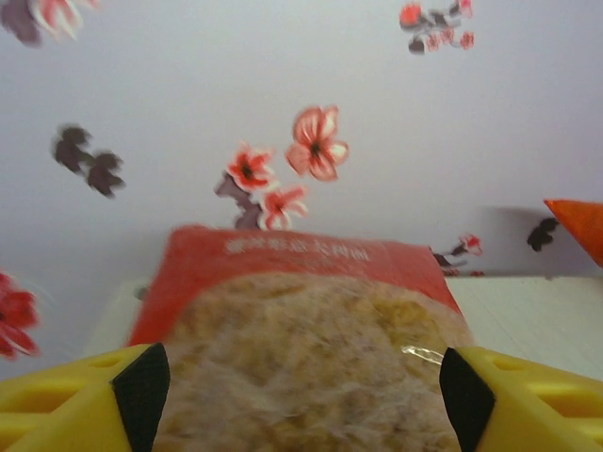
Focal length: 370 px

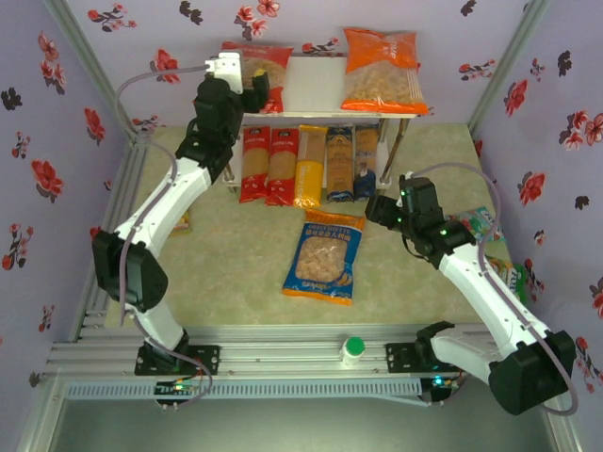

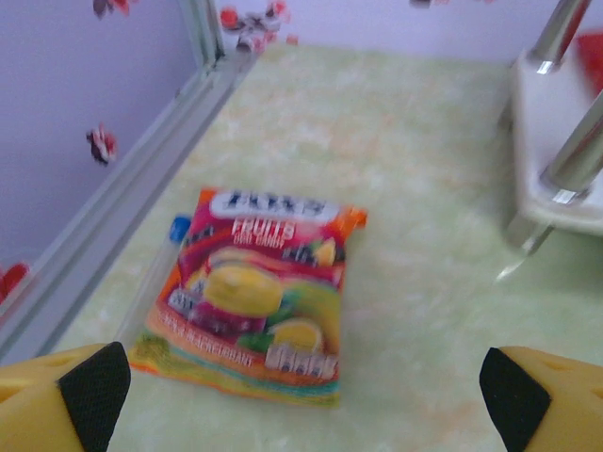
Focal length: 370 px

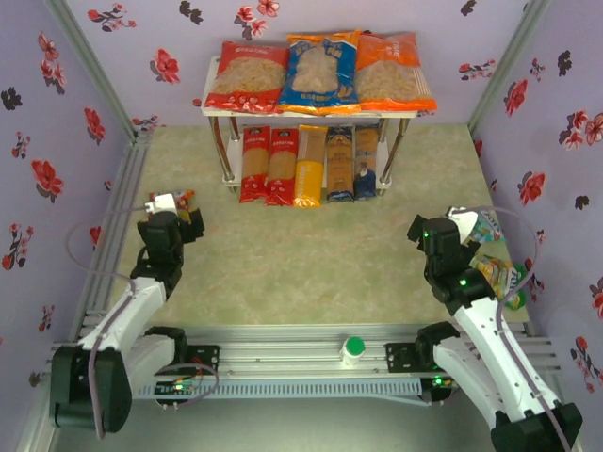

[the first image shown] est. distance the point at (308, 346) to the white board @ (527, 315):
174mm
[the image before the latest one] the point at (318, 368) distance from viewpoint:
207mm
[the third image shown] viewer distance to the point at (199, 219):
273mm
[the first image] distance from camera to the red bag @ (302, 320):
150mm
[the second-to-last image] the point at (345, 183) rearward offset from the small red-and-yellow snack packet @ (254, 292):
105mm
